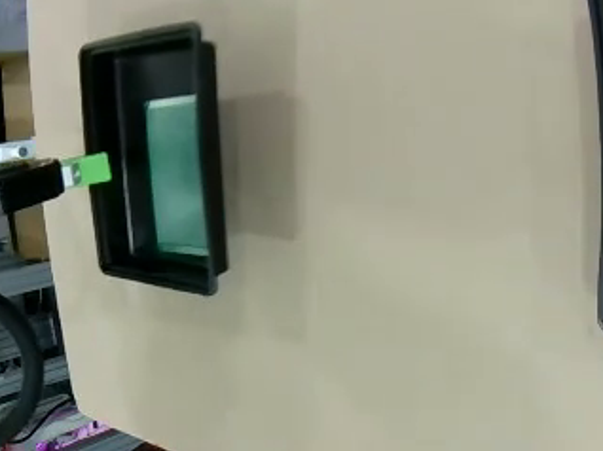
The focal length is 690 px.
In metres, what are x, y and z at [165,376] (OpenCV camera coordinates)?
(-0.135, 0.147, 0.648)

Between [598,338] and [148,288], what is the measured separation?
16.81 inches

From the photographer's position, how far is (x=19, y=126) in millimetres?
1868

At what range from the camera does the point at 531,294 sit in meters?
0.382

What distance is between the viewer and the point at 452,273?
0.419 meters

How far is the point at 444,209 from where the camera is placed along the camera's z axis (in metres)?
0.416

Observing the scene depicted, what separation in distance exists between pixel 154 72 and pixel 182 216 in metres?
0.114

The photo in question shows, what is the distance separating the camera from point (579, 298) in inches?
14.28

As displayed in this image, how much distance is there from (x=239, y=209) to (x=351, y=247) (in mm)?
112

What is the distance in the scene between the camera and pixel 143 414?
0.688 meters

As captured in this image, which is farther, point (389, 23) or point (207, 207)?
point (207, 207)

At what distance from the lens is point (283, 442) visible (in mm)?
546

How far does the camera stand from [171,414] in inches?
25.65

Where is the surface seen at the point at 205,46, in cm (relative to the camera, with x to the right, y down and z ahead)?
(-6.5, -12.3, 44.9)

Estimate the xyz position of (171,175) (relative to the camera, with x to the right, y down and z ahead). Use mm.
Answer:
(-101, -40, 521)

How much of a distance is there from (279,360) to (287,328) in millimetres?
31

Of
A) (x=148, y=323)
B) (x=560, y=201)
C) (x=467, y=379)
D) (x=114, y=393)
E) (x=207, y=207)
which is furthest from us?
(x=114, y=393)

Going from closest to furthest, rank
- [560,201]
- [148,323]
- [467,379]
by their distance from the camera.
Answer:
[560,201], [467,379], [148,323]

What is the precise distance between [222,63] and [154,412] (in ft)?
1.189

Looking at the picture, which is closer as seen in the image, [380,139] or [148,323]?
[380,139]

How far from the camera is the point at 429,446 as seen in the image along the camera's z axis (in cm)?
44.6

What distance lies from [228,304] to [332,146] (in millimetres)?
175

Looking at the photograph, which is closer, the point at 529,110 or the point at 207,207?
the point at 529,110
